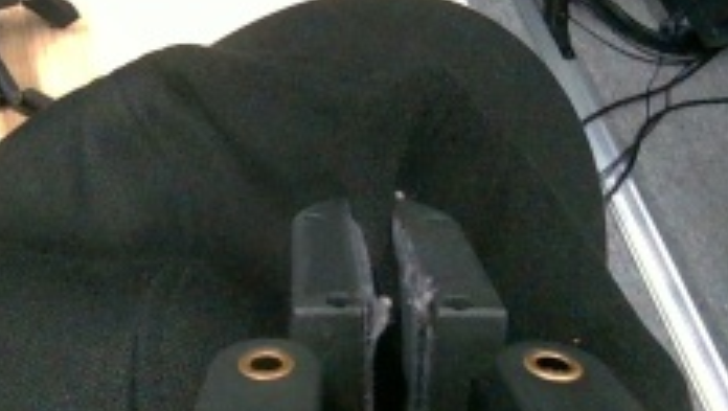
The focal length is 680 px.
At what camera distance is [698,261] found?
1.402 meters

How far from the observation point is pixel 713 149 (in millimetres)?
1555

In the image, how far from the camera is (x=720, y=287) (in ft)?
4.563

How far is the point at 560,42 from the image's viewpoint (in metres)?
1.522

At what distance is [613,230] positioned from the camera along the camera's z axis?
137.6 centimetres

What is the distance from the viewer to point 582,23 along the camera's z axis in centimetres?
161.3

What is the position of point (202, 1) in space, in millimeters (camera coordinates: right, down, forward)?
(-141, -177, 589)

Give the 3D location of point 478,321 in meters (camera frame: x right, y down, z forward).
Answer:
(0.013, 0.013, 0.079)

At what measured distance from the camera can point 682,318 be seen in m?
1.311

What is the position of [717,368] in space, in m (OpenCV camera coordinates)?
(0.632, 0.295, 1.278)

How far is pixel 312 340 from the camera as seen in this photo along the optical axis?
0.260ft

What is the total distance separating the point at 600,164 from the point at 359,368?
1.443 metres

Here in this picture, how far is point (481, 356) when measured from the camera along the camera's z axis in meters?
0.080
